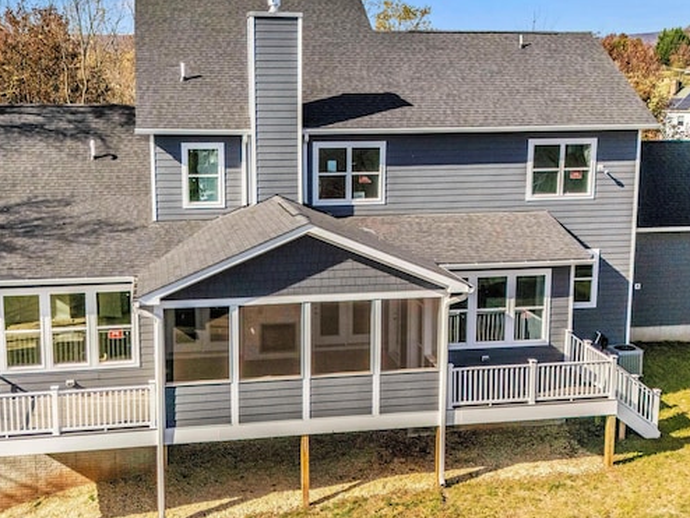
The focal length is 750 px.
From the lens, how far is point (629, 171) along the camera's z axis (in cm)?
1709

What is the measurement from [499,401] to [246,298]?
5.12m

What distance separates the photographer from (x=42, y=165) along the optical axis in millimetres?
15803

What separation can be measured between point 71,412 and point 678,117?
59.5 meters

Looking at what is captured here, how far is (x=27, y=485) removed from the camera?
14083 mm

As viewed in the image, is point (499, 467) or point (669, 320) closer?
point (499, 467)

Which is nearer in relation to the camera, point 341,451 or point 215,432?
point 215,432

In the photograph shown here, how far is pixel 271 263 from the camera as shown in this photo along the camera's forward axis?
12463 millimetres

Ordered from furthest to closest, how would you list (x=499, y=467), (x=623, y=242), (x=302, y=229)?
(x=623, y=242) → (x=499, y=467) → (x=302, y=229)

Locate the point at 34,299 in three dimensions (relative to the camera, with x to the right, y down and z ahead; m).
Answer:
(-5.68, 0.74, 13.49)

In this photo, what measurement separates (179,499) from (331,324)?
4.80 metres

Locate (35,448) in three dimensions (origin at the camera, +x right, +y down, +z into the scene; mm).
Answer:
(-5144, 3159, 12326)

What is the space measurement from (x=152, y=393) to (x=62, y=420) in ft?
5.30

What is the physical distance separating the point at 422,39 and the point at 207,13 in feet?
17.3

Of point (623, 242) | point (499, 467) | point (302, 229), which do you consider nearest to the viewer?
point (302, 229)

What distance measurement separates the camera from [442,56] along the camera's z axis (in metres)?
18.0

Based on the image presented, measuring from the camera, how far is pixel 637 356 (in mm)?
17440

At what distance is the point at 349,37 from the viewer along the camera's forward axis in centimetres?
1811

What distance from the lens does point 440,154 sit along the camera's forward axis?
1631cm

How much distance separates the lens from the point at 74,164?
15.9 m

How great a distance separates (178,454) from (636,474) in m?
8.91

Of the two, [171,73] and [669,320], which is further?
[669,320]

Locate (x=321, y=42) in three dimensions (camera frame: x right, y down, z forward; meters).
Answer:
(-0.55, -5.18, 17.79)
